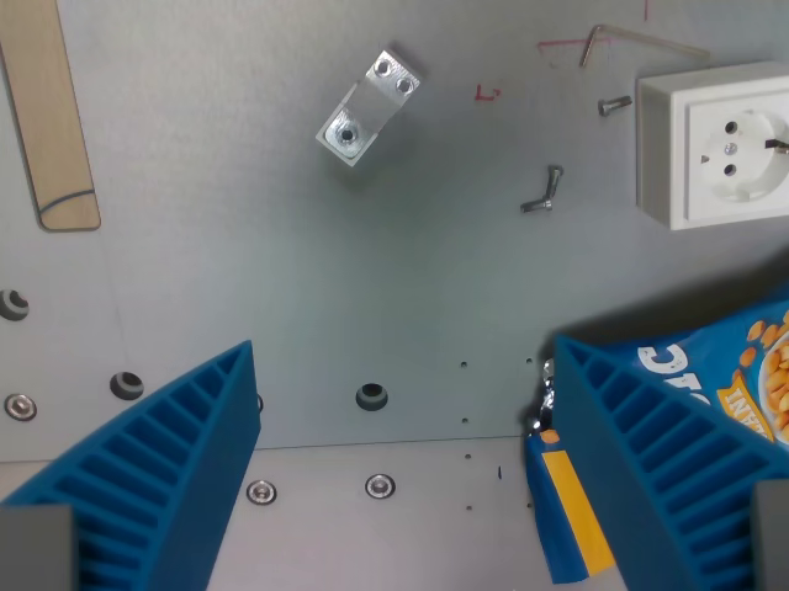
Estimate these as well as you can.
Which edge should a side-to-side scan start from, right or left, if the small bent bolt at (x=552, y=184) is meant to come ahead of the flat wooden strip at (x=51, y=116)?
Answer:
Right
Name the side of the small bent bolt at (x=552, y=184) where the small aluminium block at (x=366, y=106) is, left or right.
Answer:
Left
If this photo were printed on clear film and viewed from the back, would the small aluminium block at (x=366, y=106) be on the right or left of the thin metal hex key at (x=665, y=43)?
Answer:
Right
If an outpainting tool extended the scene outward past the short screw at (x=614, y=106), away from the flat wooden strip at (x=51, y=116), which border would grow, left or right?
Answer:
Right
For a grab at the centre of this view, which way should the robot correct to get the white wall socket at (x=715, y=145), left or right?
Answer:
Right
